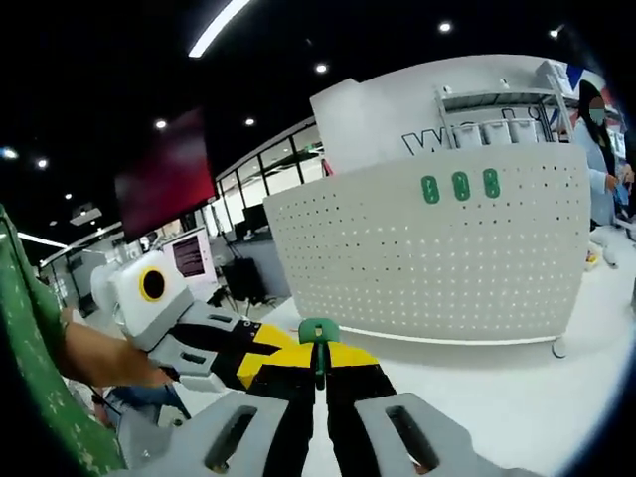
Ranking the green hook at (318, 336) and the pegboard at (437, 263) by depth, the farther comes out as the pegboard.
The nearer to the camera, of the surface at (409, 131) and the surface at (316, 213), is the surface at (316, 213).
The camera is separated from the surface at (205, 382) by 10.2 centimetres.
The depth of the surface at (435, 232) is 30.7 centimetres.
From the camera's viewpoint, the farther of the surface at (283, 130) and the surface at (260, 392) is the surface at (283, 130).
The actual distance between the green hook at (318, 336) and the surface at (260, 392) is close to 6.8 centimetres.
In camera coordinates, the surface at (281, 381) has a depth of 6.6 centimetres.
